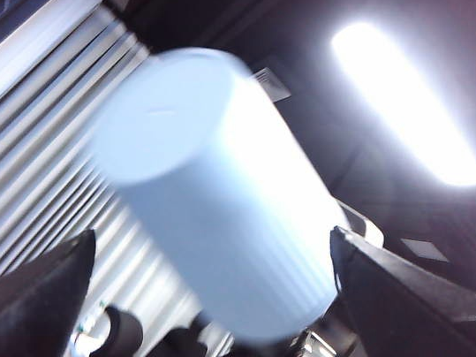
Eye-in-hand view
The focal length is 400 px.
my fingertips and the pale cup at <207, 186>, less than 1 cm apart? No.
